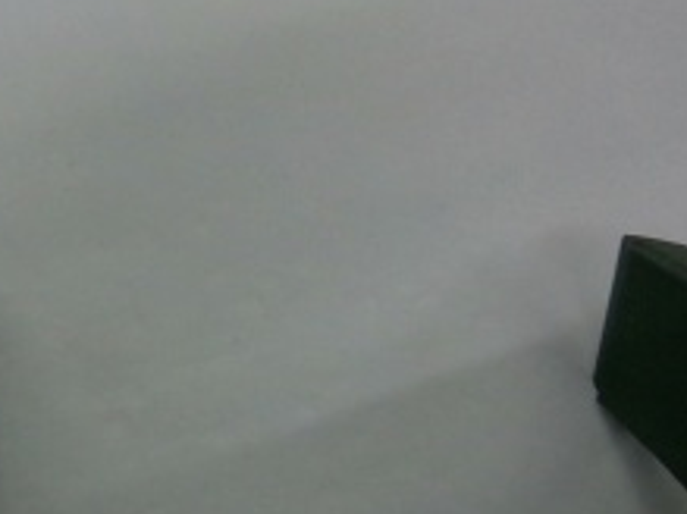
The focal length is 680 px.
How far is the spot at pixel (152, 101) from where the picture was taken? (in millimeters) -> about 139 millimeters
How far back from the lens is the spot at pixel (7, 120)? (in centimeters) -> about 13.2 centimeters
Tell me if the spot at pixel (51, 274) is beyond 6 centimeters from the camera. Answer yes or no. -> yes
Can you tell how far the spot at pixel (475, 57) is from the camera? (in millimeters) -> about 159 millimeters
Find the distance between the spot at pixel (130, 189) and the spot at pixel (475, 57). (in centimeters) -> about 8.3 centimeters
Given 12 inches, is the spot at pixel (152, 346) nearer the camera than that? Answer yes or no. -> yes
